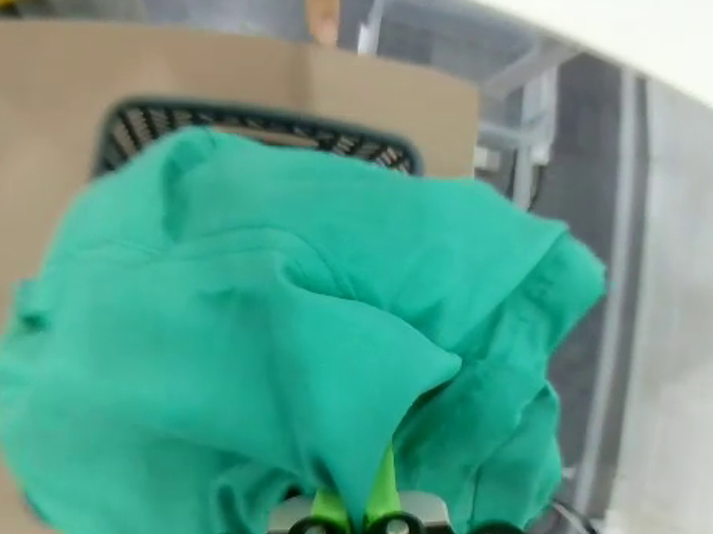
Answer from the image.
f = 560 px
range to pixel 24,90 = 0.43 m
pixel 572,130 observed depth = 1.60 m
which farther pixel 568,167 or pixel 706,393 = Pixel 568,167
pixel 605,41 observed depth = 0.59 m
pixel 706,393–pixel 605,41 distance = 1.06 m
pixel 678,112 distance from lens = 1.48 m
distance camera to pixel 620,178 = 1.63 m
